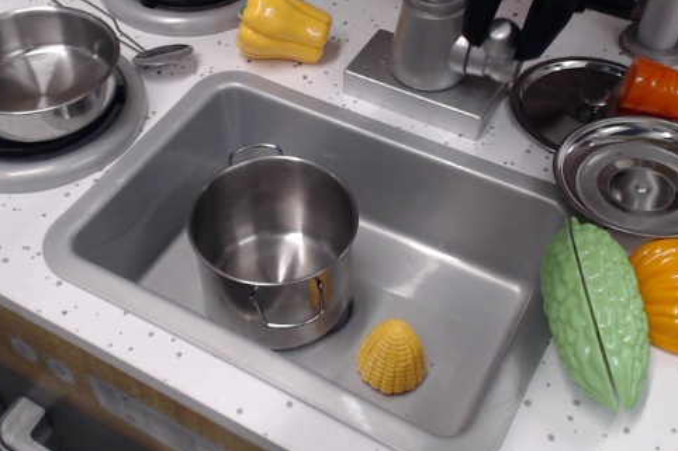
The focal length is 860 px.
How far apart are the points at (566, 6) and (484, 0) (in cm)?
3.8
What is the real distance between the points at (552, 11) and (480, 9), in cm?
3.4
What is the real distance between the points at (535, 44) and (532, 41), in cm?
0.2
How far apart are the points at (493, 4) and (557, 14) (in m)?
0.031
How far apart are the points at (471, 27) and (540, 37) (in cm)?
3.4
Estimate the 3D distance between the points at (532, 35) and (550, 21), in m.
0.015
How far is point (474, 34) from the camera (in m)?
0.435
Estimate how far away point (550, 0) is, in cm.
40.6
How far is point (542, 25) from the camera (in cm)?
41.8
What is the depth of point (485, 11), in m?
0.422
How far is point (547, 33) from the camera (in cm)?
42.1
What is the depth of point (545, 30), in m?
0.420
